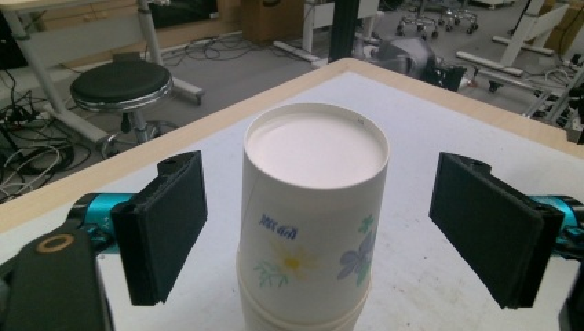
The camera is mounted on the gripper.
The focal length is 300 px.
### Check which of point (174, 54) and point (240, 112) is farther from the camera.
point (174, 54)

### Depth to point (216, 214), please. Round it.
about 0.3 metres

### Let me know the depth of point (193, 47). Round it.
about 2.4 metres

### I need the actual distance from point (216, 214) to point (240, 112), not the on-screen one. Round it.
about 0.2 metres

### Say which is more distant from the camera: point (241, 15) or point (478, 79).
point (241, 15)

